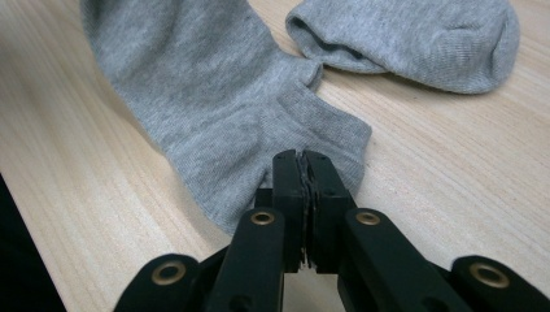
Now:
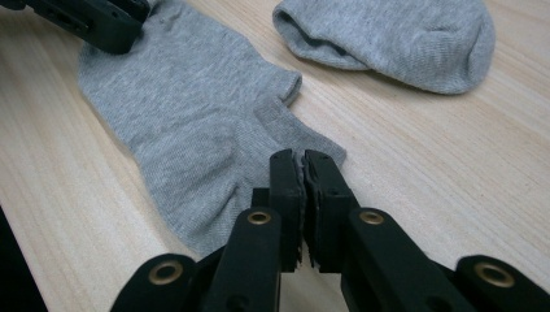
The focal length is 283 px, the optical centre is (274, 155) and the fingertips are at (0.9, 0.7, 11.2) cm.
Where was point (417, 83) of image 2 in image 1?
[438, 85]
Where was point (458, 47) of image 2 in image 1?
[481, 45]
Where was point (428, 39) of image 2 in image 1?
[449, 38]
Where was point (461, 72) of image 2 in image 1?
[484, 70]
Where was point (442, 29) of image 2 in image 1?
[464, 27]
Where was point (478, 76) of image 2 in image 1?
[503, 73]
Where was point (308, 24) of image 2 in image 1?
[322, 28]
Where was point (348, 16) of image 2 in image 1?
[362, 18]
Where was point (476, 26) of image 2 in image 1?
[500, 22]
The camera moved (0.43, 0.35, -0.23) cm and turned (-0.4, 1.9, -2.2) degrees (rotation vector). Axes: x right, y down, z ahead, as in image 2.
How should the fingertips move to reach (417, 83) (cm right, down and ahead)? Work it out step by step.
Match in image 1: (438, 85)
Lens distortion: small, but the parallax is too slight for a reliable depth
Estimated depth ≈ 12.6 cm
Right of the camera = (x − centre x) × depth ÷ focal length = (417 − 274) × 12.6 ÷ 283 = 6.4 cm
Down from the camera = (y − centre y) × depth ÷ focal length = (83 − 155) × 12.6 ÷ 283 = -3.2 cm
Offset = (right, down, depth) − fingertips = (6.4, -3.2, 12.6) − (0.9, 0.7, 11.2) = (5.5, -3.9, 1.4) cm
Between the fingers? no
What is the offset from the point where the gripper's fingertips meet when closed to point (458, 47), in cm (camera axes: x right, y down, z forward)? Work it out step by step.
Match in image 1: (481, 45)
Lens distortion: small, but the parallax is too slight for a reliable depth
Estimated depth ≈ 11.8 cm
Right of the camera ≈ 7.8 cm
Down from the camera ≈ -4.6 cm
Offset = (right, down, depth) − fingertips = (7.8, -4.6, 11.8) − (0.9, 0.7, 11.2) = (6.9, -5.3, 0.6) cm
Between the fingers? no
